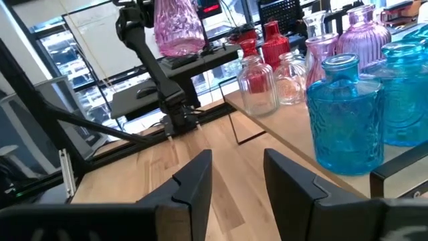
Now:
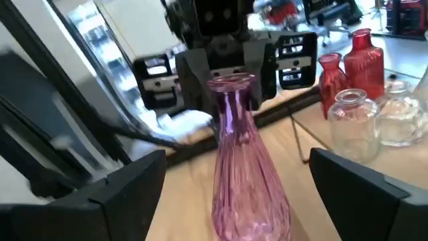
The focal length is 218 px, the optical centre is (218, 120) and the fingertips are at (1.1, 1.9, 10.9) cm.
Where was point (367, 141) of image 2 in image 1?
[269, 102]
